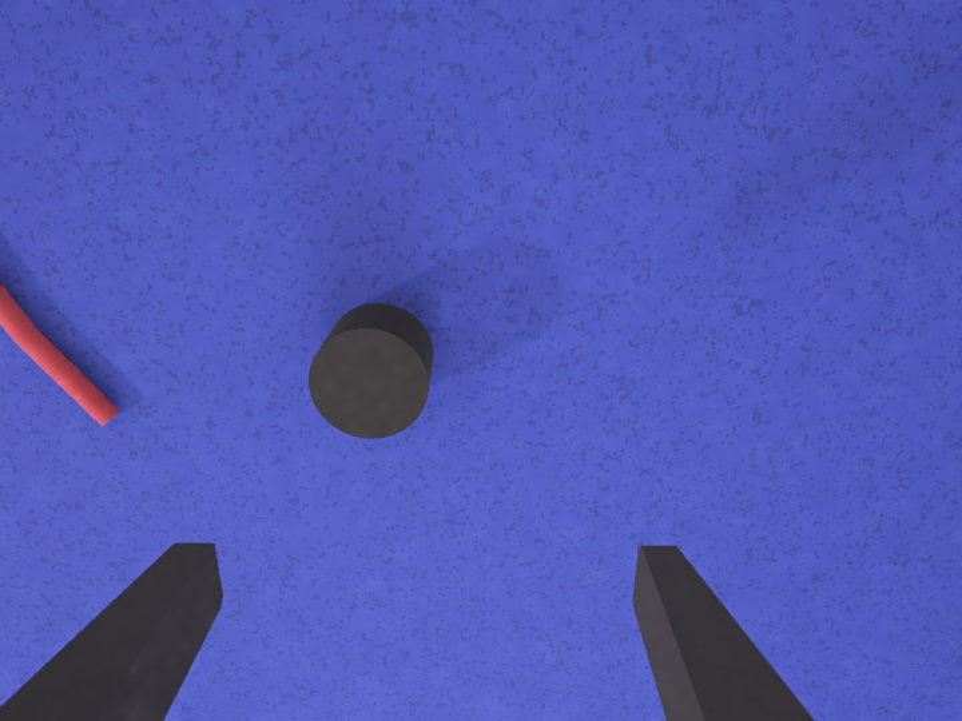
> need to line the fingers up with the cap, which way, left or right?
Left
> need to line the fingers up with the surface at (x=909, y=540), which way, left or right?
Right
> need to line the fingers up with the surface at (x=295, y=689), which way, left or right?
Left
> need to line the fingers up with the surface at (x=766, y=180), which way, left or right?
Right
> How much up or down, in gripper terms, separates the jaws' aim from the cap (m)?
Up by 0.022 m
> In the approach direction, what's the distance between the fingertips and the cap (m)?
0.047 m
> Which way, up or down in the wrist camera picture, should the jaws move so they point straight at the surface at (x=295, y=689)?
Down
